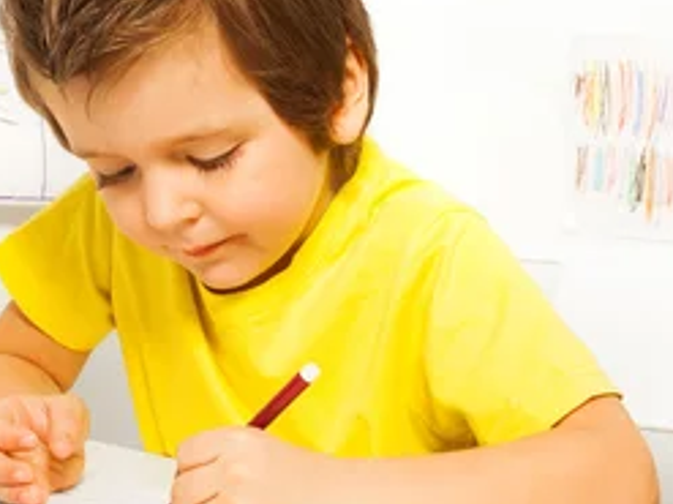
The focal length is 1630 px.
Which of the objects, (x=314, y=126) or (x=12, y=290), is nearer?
(x=314, y=126)

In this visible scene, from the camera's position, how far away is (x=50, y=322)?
131cm

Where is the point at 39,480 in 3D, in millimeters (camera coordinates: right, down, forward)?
(-173, 133, 938)

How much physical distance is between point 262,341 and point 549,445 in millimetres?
290

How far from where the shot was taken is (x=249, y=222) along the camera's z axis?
1064 millimetres

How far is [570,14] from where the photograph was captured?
1781 millimetres

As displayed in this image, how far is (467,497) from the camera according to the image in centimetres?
90

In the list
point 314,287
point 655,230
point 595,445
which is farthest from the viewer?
point 655,230

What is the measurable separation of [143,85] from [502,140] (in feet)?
2.93

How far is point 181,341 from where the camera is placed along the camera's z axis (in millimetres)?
1254

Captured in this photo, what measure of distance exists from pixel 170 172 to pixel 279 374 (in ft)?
0.74

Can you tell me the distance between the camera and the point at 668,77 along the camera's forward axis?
5.54ft

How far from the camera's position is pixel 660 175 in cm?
170

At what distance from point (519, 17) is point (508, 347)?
0.84 m

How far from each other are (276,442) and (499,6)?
1.06m

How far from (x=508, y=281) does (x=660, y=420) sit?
241mm

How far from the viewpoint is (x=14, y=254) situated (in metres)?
1.32

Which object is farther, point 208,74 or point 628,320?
point 628,320

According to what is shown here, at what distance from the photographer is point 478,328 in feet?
3.54

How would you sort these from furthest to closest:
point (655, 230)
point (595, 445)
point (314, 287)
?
point (655, 230), point (314, 287), point (595, 445)

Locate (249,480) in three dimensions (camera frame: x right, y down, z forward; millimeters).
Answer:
(-46, 119, 847)

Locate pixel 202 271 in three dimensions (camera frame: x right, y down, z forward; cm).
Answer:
(-9, 1, 112)
